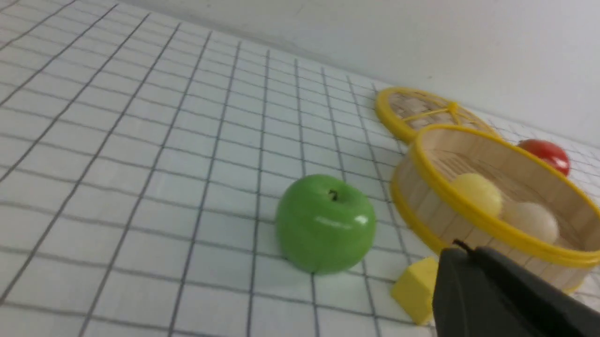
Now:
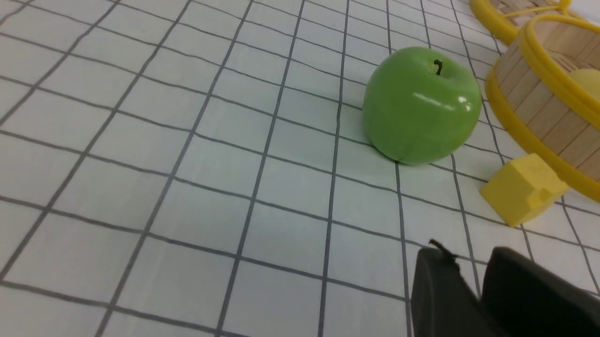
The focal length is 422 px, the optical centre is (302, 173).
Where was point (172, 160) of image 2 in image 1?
[89, 298]
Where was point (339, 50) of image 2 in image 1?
[256, 167]
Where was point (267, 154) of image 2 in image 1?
[185, 281]
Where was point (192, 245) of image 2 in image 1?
out of view
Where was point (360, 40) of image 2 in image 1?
[275, 155]
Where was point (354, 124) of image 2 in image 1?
[270, 238]
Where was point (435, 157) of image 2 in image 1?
[345, 267]
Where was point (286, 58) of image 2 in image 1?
[204, 180]
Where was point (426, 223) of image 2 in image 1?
[341, 333]
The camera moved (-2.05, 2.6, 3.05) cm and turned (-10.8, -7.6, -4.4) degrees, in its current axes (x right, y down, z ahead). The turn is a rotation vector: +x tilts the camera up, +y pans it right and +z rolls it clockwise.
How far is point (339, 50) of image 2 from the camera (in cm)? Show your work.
Match in image 1: (256, 167)
Lens distortion: small
With the camera's turn undone = (256, 167) rotated by (10.8, 7.6, 4.4) degrees = (316, 85)
Disparity in y = 85 − 50 = 35 px
Pixels from centre = 85 − 173 = -88 px
Depth = (focal length × move down − pixels from centre × move ahead) / disparity = (422 × 2.6 − (-88) × 3.05) / 35 = (1097.2 − (-268.4)) / 35 = 1365.6 / 35 = 39.0 cm
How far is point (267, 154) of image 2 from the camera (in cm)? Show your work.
Match in image 1: (185, 281)
Lens distortion: small
With the camera's turn undone = (185, 281) rotated by (10.8, 7.6, 4.4) degrees = (241, 191)
Disparity in y = 191 − 154 = 37 px
Pixels from centre = 191 − 173 = 18 px
Depth = (focal length × move down − pixels from centre × move ahead) / disparity = (422 × 2.6 − 18 × 3.05) / 37 = (1097.2 − 54.9) / 37 = 1042.3 / 37 = 28.2 cm
